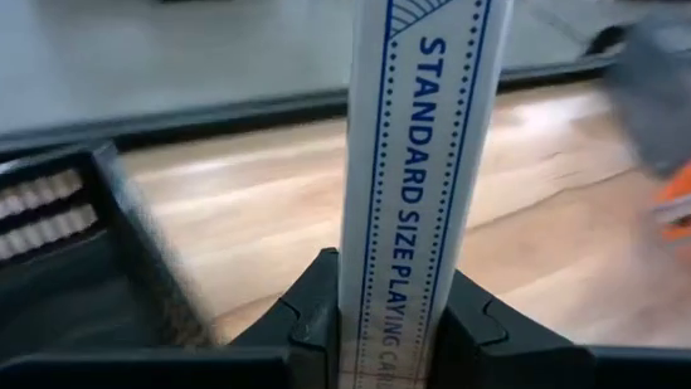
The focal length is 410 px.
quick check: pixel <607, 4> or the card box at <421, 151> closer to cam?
The card box at <421, 151>, it seems.
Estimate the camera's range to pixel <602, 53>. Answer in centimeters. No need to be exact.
Estimated at 51 cm.
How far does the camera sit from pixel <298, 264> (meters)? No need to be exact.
Maybe 0.24 m.
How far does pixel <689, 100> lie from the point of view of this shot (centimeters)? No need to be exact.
33 cm.
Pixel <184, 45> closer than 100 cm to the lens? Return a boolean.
false
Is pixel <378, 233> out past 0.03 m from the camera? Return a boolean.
true
